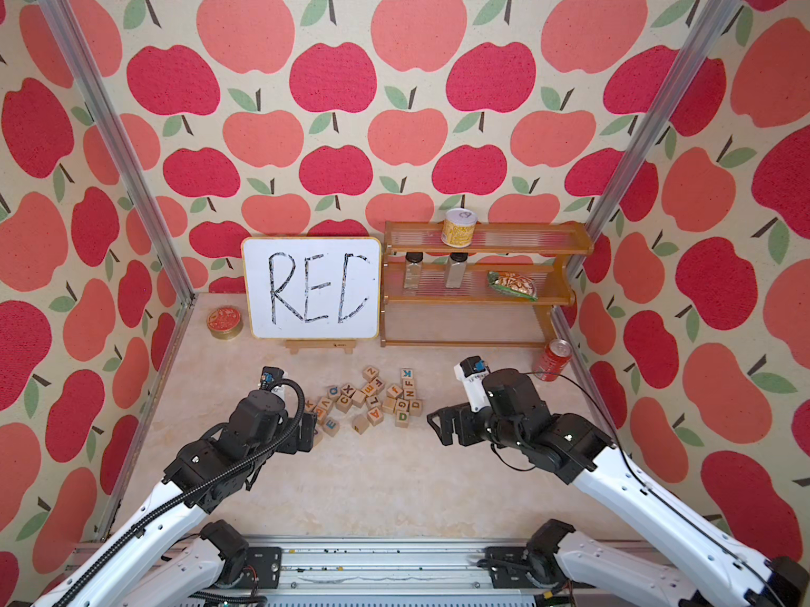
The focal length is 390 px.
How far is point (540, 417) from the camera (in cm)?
56.0
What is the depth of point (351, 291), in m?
0.995
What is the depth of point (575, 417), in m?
0.535
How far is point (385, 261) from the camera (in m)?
1.048
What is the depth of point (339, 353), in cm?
108.4
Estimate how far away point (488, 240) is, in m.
1.121
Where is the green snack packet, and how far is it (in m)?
(523, 286), 0.961 m
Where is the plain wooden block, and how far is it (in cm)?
(361, 422), 94.4 cm
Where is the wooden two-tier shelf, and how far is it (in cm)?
(507, 287), 97.2 cm
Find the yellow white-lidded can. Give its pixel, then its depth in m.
(456, 234), 0.903 m
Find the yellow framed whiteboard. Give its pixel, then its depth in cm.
(300, 287), 99.3 cm
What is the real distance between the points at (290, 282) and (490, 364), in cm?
59.4
